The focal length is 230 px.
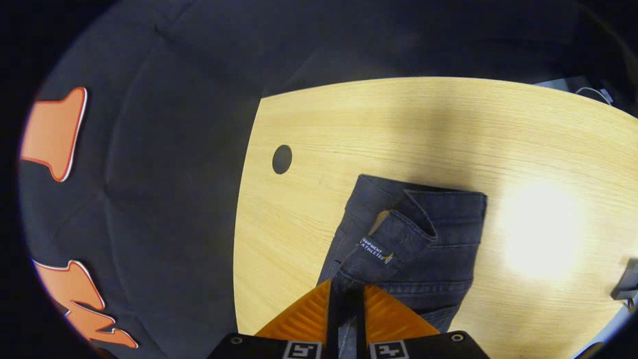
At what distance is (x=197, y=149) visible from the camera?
39.3 centimetres

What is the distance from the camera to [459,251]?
168mm

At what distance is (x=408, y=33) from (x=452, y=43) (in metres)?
0.164

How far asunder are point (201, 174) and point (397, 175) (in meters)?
0.375

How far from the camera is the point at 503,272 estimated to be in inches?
5.65

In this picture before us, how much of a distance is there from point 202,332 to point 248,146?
65.0cm

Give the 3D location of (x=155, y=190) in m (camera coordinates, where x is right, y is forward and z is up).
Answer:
(-0.314, 0.340, -0.019)

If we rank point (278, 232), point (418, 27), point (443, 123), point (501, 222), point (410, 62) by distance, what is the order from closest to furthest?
point (501, 222), point (443, 123), point (278, 232), point (418, 27), point (410, 62)

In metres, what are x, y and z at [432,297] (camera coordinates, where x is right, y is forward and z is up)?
(0.106, 0.164, -0.128)

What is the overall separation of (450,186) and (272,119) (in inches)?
14.53

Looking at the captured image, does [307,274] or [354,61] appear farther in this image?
[354,61]

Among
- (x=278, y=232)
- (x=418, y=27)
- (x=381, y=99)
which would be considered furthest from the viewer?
(x=418, y=27)

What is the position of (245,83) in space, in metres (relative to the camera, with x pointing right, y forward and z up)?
(-0.166, 0.428, 0.239)

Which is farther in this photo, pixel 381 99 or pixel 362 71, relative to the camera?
pixel 362 71

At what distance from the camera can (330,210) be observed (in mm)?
307

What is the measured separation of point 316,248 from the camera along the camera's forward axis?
31.4 centimetres

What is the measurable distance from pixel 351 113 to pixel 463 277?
0.912 feet

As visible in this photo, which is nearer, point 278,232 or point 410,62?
point 278,232

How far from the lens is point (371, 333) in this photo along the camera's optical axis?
71 mm

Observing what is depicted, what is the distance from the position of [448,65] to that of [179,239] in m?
0.986

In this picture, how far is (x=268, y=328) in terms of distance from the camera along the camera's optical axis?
0.077 metres

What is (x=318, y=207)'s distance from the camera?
32.3cm

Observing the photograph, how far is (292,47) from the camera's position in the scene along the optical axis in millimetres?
479
